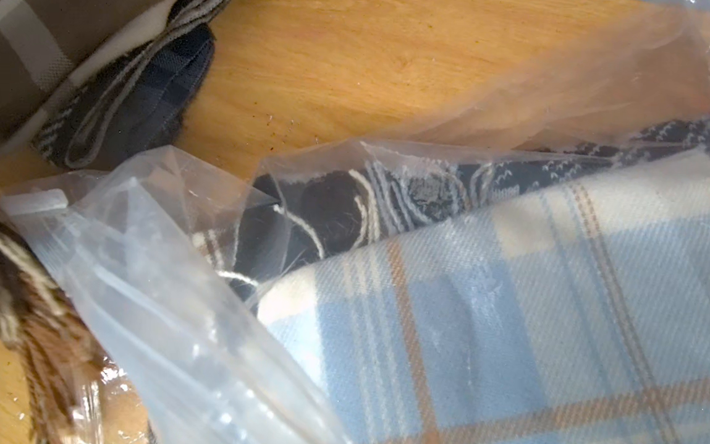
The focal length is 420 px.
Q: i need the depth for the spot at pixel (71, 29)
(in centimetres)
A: 34.9 cm
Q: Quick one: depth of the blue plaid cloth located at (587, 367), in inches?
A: 6.7 in
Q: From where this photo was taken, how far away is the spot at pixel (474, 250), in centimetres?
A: 19.6 cm
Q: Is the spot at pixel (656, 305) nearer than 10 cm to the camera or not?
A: no
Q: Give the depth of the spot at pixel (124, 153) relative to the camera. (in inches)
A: 14.1 in
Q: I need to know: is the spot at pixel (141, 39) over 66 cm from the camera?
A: no
